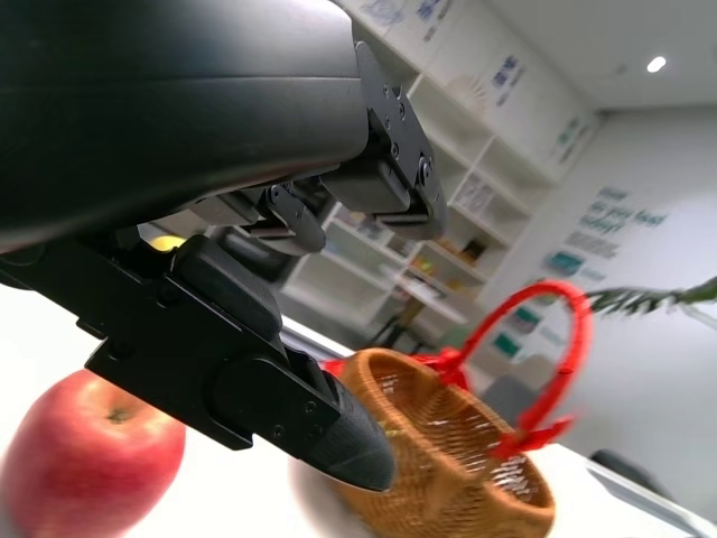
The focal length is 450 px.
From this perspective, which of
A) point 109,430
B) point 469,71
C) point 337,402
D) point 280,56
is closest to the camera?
point 280,56

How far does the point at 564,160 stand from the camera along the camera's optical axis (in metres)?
3.86

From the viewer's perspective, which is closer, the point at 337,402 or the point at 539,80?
the point at 337,402

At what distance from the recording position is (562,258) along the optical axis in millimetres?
3481

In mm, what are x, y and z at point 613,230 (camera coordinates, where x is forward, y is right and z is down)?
(3203, 1806, -281)

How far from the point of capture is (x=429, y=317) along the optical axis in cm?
318.1

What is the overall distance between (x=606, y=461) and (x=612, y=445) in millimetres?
445

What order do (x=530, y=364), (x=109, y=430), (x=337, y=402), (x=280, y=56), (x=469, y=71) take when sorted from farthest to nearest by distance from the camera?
(x=469, y=71)
(x=530, y=364)
(x=109, y=430)
(x=337, y=402)
(x=280, y=56)

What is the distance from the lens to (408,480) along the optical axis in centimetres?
27.4

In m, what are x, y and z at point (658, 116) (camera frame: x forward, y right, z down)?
(3.304, 2.206, -1.151)

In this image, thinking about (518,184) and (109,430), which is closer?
(109,430)

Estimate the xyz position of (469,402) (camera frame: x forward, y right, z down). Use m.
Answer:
(0.407, 0.097, 0.123)

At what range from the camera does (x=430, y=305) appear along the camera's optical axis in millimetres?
2930

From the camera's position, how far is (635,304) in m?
1.84

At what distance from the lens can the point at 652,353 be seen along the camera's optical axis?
8.499 ft

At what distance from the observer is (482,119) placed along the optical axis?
3.62 m

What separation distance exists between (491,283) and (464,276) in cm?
24.9

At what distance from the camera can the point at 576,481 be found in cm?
70.3

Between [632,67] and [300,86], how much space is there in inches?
149.95

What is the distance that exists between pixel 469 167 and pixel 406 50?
107.4 cm

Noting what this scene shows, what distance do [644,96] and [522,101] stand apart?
0.87 metres

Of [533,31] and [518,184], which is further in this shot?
[518,184]

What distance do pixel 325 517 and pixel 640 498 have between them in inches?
32.43
